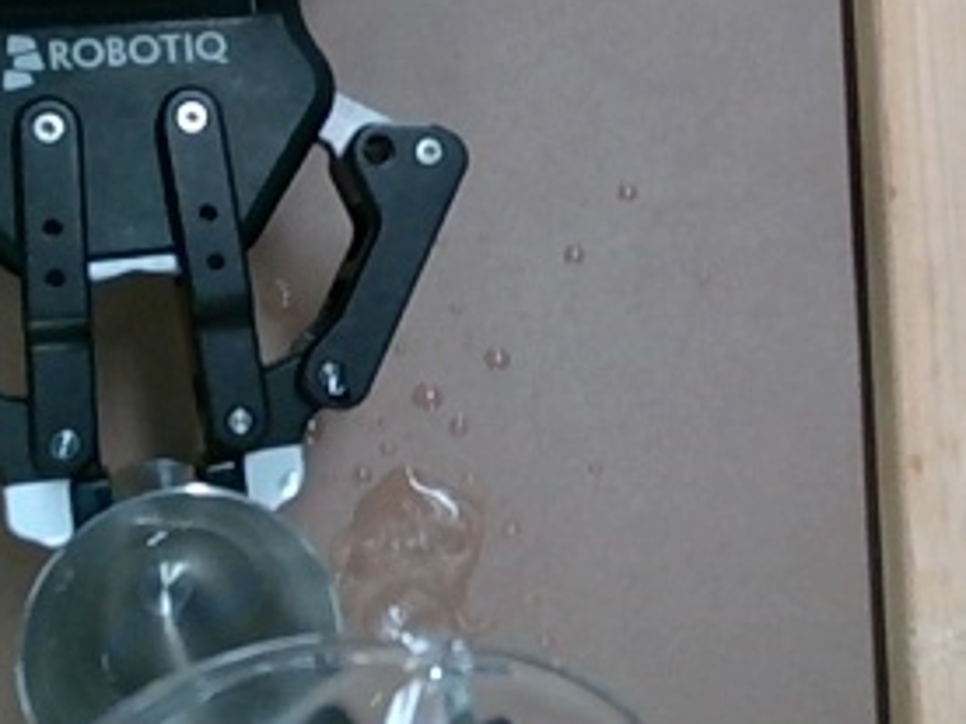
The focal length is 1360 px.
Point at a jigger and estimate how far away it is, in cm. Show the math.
Location: (169, 613)
Edges: (19, 660), (297, 535)
Apparent span = sqrt((297 - 19)**2 + (660 - 535)**2) = 305 px
Physical span ~ 4.4 cm
Distance = focal length * physical span / apparent span = 1360 * 4.4 / 305 = 19.6 cm
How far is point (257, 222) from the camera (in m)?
0.235
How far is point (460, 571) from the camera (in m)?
0.328
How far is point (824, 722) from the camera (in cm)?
33.0
